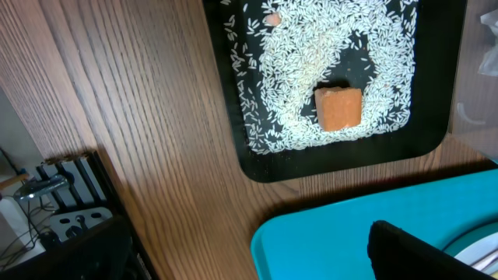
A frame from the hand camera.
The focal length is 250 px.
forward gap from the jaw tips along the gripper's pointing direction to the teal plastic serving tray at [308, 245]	16.2 cm
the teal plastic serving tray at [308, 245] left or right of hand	right
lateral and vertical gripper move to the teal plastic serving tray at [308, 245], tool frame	right by 7.6 cm, down by 19.2 cm
